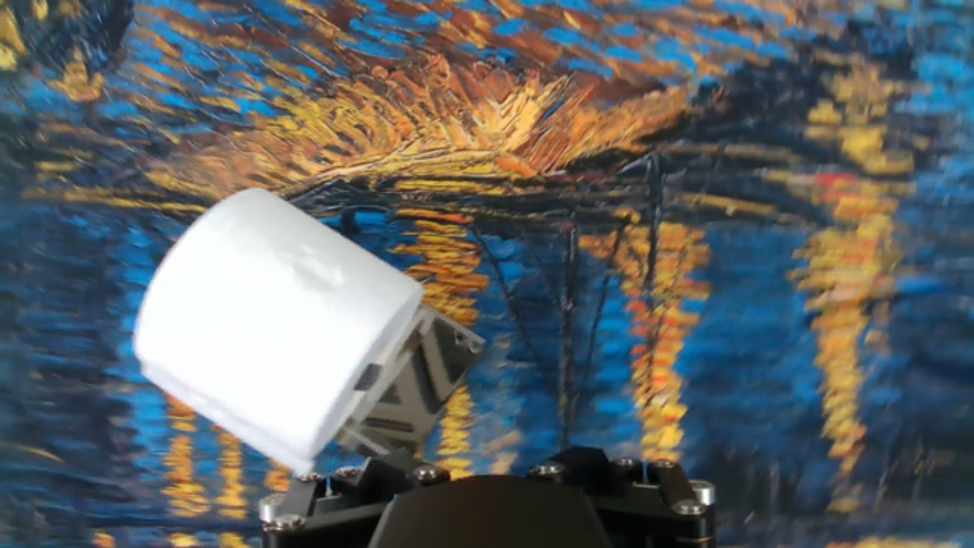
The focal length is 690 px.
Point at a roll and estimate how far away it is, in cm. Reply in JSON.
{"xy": [276, 309], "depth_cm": 33.9}
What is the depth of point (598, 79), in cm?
43.7
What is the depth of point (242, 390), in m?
0.34
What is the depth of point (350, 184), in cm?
45.1
